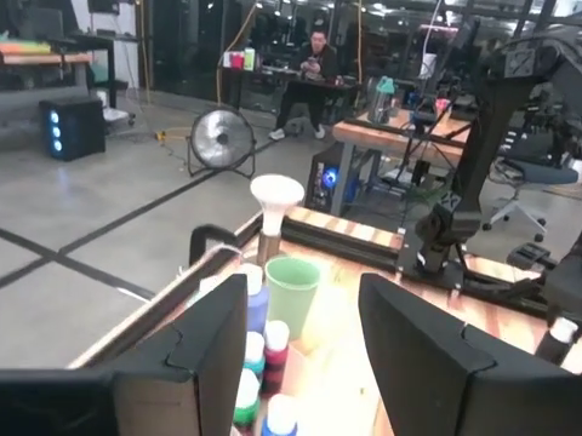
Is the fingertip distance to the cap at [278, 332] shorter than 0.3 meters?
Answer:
nope
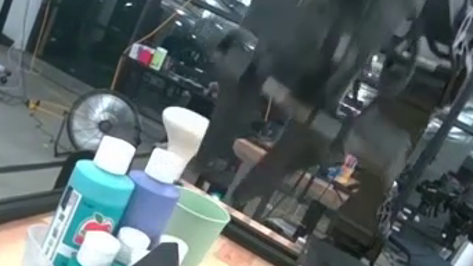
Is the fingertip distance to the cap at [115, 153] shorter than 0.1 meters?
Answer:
nope
